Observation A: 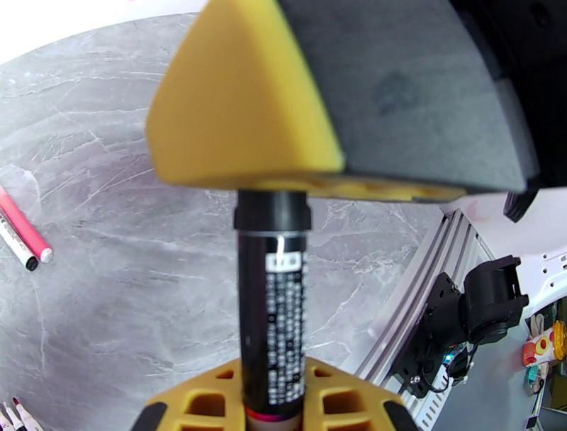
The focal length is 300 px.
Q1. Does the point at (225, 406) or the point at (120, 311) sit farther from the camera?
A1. Of the point at (225, 406) and the point at (120, 311), the one with the larger depth is the point at (120, 311).

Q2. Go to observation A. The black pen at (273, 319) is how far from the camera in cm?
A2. The depth of the black pen at (273, 319) is 5.5 cm.

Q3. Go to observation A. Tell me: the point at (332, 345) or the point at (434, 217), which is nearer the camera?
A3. In the depth comparison of the point at (332, 345) and the point at (434, 217), the closer one is the point at (332, 345).

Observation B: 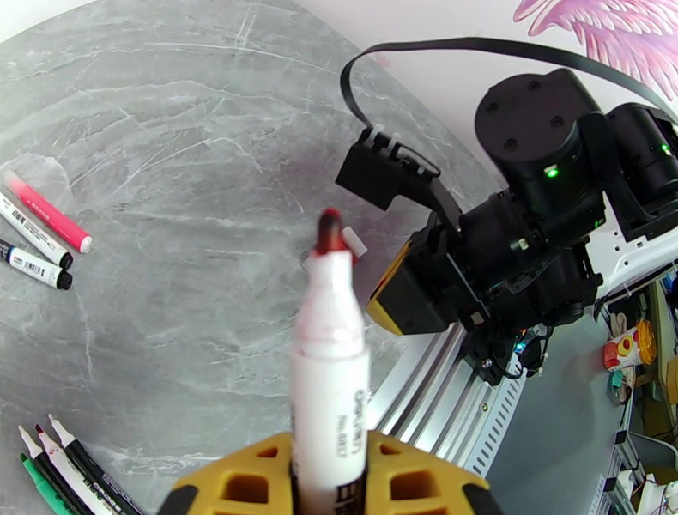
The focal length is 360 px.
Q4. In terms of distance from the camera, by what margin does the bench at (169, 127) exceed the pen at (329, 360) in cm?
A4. Subtracting the depth of the pen at (329, 360) from that of the bench at (169, 127) gives 26.7 cm.

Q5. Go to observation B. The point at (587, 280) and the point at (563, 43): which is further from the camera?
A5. Between the point at (563, 43) and the point at (587, 280), the one that lies farther from the camera is the point at (563, 43).

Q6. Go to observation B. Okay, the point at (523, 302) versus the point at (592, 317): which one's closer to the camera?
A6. The nearer to the camera, of the point at (523, 302) and the point at (592, 317), is the point at (523, 302).

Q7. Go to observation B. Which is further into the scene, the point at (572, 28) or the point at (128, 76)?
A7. Between the point at (572, 28) and the point at (128, 76), the greater distance from the camera belongs to the point at (572, 28).

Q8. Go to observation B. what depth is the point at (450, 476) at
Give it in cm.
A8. The distance from the camera to the point at (450, 476) is 6.3 cm.

